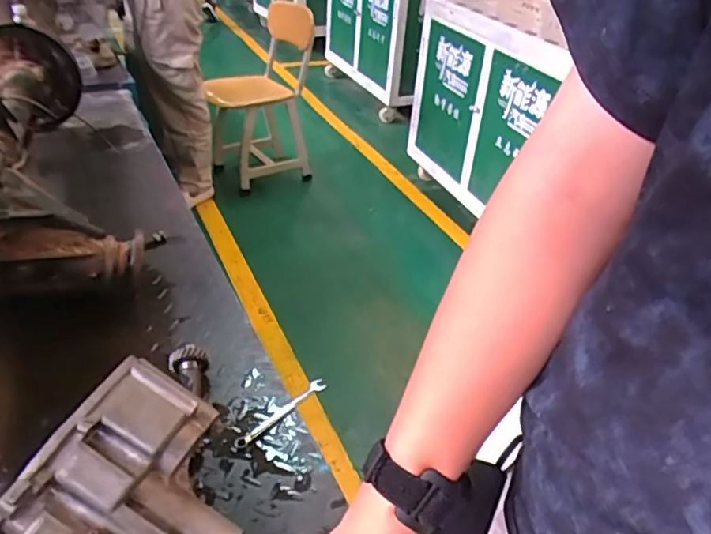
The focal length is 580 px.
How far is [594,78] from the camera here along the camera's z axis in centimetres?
28.0

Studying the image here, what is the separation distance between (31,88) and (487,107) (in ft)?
5.097

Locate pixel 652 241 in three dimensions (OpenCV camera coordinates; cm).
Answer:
(12.0, -1.0, 23.3)

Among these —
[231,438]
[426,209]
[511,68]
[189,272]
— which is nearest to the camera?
[231,438]

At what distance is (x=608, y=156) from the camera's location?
0.284 meters

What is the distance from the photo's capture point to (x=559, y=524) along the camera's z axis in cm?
29.9

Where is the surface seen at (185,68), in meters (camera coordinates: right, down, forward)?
(-0.651, -0.759, 2.207)

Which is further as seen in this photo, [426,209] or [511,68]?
[426,209]

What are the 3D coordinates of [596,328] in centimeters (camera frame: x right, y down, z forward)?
(10.9, 2.8, 26.2)

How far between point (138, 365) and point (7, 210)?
0.370 m

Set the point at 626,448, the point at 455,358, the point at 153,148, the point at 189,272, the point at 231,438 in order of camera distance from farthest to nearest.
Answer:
the point at 153,148 → the point at 189,272 → the point at 231,438 → the point at 455,358 → the point at 626,448

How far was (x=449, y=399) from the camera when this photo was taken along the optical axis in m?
0.325

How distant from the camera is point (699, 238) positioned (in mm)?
213

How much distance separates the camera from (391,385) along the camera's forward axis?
1.750m

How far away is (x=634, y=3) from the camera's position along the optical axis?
10.15 inches

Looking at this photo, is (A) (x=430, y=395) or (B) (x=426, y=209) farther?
(B) (x=426, y=209)

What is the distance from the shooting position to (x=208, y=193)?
269.8 centimetres

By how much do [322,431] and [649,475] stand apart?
1.414 metres

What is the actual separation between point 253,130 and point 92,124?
1.408 metres

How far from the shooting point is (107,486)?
49.4cm

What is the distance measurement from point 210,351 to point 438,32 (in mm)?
2033

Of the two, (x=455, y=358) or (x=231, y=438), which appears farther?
(x=231, y=438)

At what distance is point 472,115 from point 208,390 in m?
1.876
